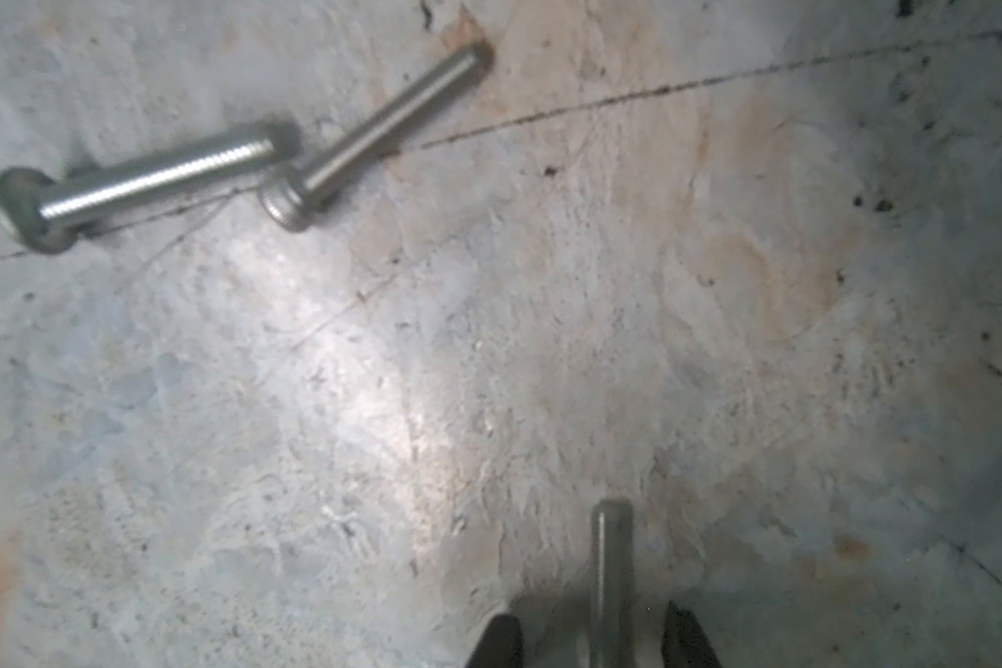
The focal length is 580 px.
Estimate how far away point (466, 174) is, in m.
0.087
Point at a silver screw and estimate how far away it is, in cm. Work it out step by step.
Location: (301, 187)
Edge pixels: (272, 216), (466, 46)
Apparent size = sqrt((466 - 272)^2 + (216 - 46)^2) = 258 px
Physical size: about 3.7 cm
Depth = focal length * physical size / apparent size = 580 * 3.7 / 258 = 8.3 cm
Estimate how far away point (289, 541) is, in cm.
9.6
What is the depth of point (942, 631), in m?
0.096
